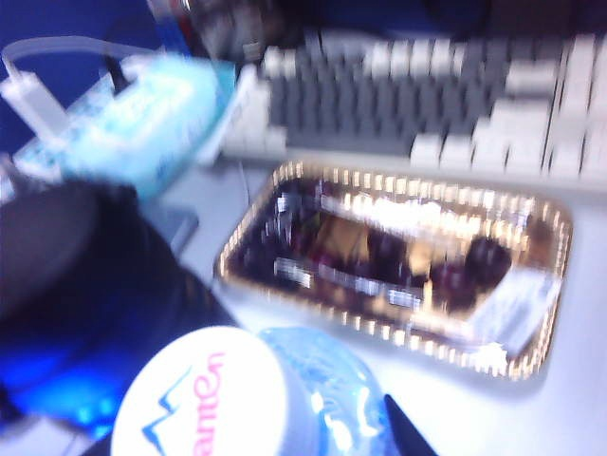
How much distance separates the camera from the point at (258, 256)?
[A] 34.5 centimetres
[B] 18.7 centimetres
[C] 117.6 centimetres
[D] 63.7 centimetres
[A] 34.5 centimetres
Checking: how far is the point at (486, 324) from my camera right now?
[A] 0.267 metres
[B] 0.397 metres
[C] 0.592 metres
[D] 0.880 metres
[A] 0.267 metres
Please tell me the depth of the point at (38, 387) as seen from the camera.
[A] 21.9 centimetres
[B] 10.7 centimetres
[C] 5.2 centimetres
[B] 10.7 centimetres
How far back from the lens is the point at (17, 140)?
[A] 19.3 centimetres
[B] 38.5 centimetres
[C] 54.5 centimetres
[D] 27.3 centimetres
[C] 54.5 centimetres
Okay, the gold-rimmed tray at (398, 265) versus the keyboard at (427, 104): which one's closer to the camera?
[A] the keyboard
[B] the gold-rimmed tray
[B] the gold-rimmed tray
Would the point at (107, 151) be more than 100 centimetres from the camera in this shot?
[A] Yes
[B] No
[B] No
